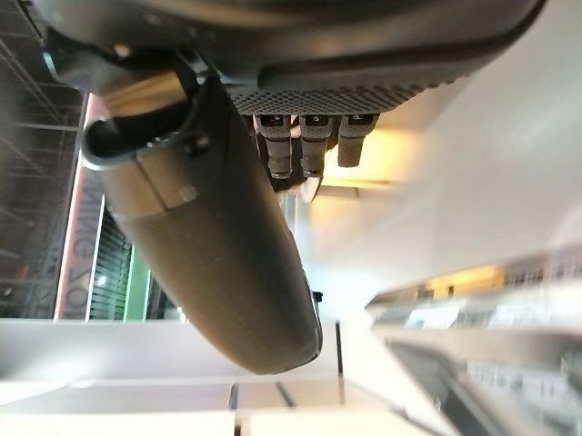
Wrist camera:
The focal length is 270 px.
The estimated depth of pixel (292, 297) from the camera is 7.8 cm.
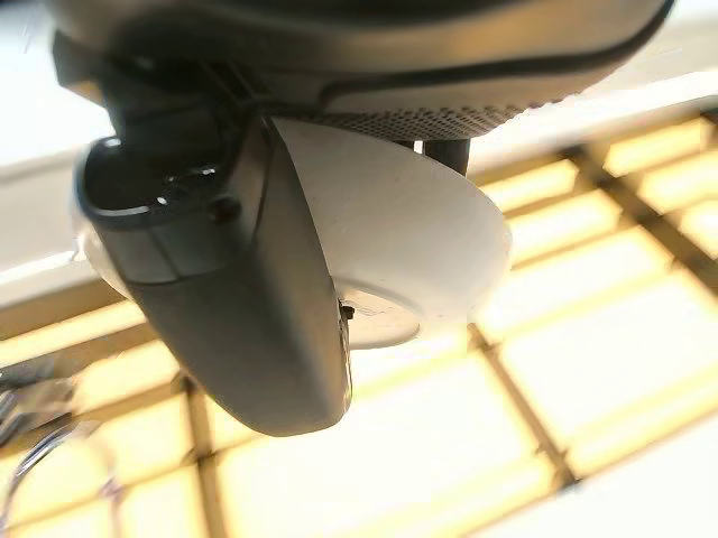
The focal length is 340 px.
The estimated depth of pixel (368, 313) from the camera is 12.3 cm.
